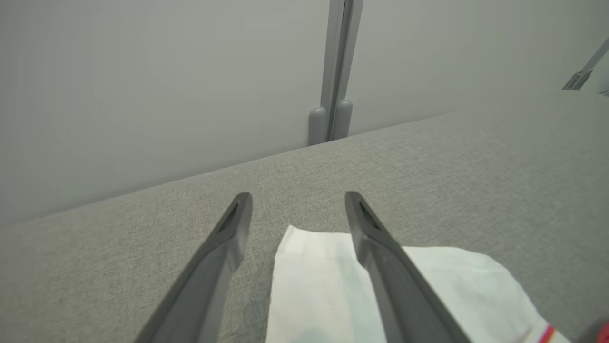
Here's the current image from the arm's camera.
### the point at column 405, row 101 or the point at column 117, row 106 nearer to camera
the point at column 117, row 106

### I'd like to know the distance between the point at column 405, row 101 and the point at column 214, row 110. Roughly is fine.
455 mm

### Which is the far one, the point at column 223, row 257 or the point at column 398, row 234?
the point at column 398, row 234

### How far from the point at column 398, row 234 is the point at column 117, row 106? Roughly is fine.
447 mm

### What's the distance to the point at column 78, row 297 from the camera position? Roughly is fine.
130 mm

